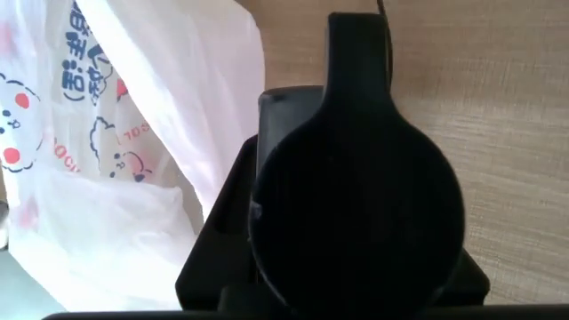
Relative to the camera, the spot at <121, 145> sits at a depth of thirteen inches.
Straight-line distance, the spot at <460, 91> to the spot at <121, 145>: fourteen inches.
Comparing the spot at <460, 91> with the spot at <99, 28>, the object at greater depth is the spot at <460, 91>.
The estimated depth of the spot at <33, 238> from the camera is nine inches.
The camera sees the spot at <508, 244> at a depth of nine inches.
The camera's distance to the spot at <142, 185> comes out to thirteen inches.
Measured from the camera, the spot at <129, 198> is twelve inches away.
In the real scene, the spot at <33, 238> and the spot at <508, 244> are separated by fifteen inches, point to point.
